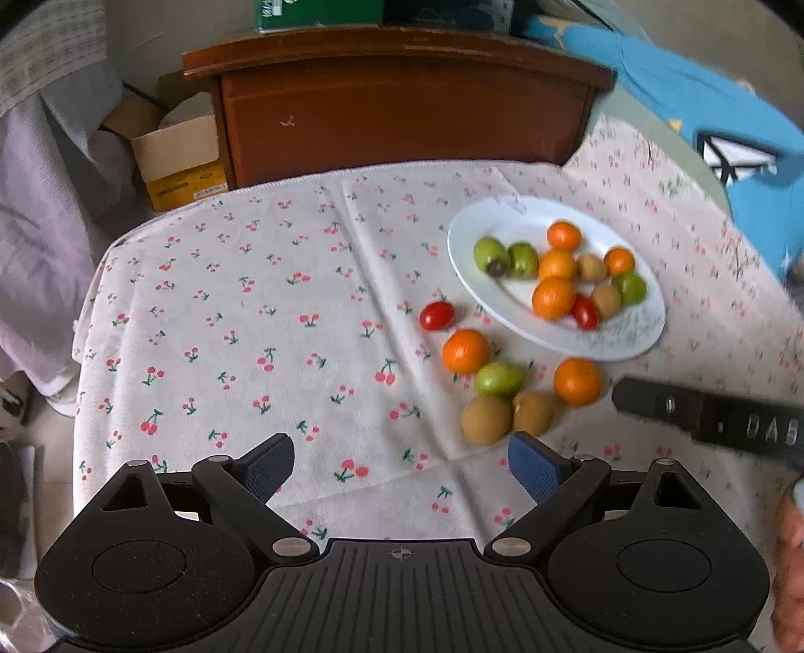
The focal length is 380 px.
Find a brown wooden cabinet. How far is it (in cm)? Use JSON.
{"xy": [402, 111], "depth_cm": 34.0}
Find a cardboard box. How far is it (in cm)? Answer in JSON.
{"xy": [176, 161], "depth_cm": 39.1}
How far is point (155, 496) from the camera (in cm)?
6.8
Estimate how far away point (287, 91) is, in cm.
28.6
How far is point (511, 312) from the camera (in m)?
0.255
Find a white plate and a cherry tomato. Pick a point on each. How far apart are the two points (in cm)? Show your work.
White plate: pixel (638, 342), depth ≈ 24.7 cm
Cherry tomato: pixel (436, 315), depth ≈ 24.6 cm
Difference across the image ≈ 16.0 cm
Depth difference = 24.7 - 24.6 = 0.1 cm
Straight-line distance = √(difference across the image² + depth difference²) = √(16.0² + 0.1²) = 16.0 cm
